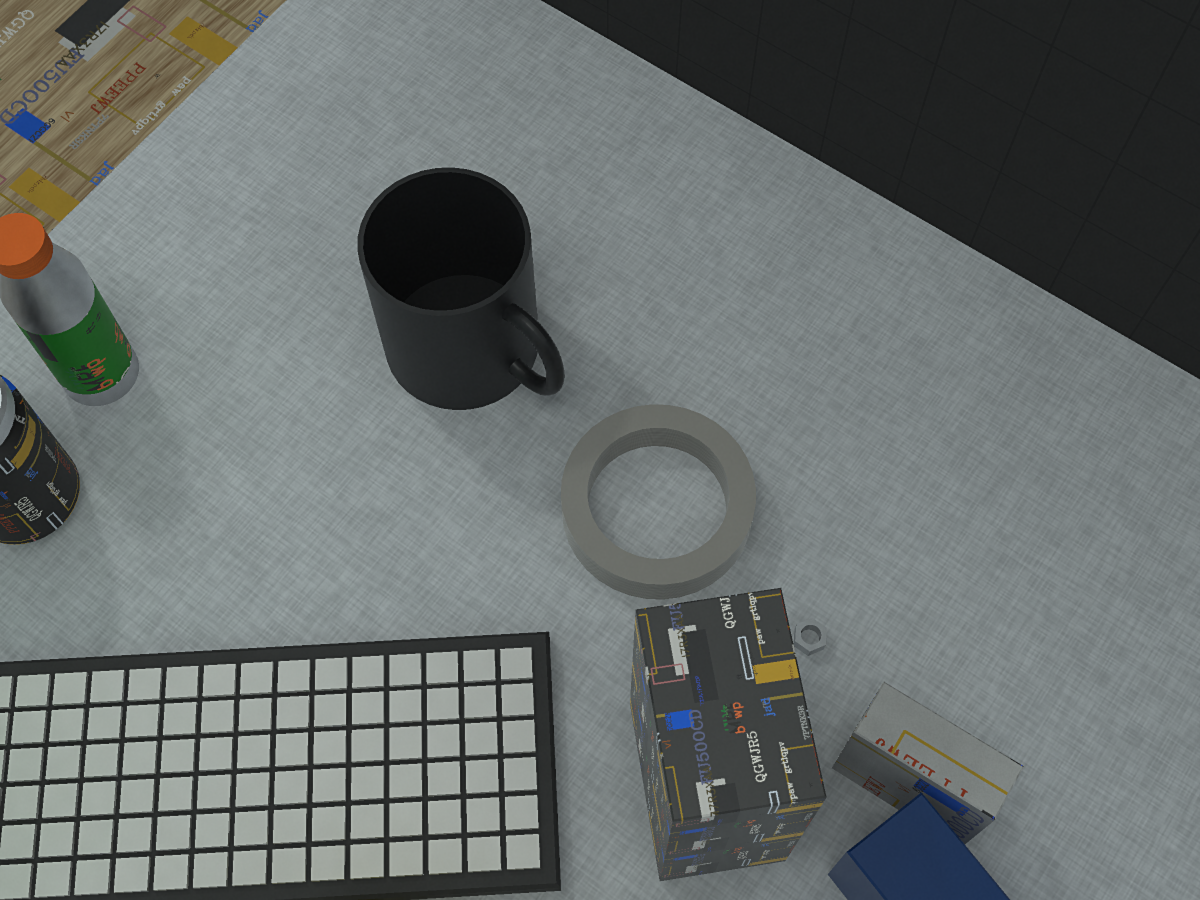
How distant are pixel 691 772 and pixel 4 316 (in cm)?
51.2

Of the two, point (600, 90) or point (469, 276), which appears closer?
point (469, 276)

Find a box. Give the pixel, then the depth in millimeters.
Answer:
(722, 733), 628 millimeters

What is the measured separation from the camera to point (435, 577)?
822mm

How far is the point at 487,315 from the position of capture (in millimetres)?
777

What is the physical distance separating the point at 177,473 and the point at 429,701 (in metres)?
0.20

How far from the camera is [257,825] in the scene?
2.463 ft

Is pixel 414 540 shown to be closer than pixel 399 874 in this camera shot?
No

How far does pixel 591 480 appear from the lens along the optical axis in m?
0.83

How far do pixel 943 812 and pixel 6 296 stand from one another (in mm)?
528

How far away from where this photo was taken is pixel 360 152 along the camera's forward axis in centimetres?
93.5

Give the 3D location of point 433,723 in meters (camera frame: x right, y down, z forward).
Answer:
(-0.084, 0.139, 0.775)

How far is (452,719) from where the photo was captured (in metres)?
0.77

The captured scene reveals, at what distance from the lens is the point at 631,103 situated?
0.95 m

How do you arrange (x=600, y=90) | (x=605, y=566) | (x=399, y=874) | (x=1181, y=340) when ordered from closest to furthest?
1. (x=399, y=874)
2. (x=605, y=566)
3. (x=1181, y=340)
4. (x=600, y=90)

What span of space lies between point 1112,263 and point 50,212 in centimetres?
157.9

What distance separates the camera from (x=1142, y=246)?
81.2cm

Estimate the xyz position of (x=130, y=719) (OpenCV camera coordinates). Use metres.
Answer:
(-0.237, 0.136, 0.773)
